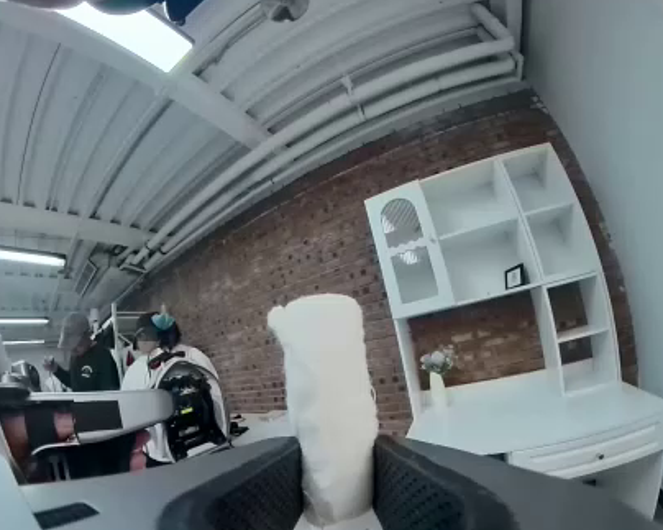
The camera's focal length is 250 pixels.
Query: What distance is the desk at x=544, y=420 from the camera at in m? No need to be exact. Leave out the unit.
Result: 0.6
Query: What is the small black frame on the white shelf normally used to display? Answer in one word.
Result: Picture
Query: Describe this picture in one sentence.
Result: A gripper holds an upright white, soft-looking object in a room with a brick wall, a white desk with shelves, and people in the background on the left.
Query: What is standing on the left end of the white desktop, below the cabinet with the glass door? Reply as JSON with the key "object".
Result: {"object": "white vase with flowers"}
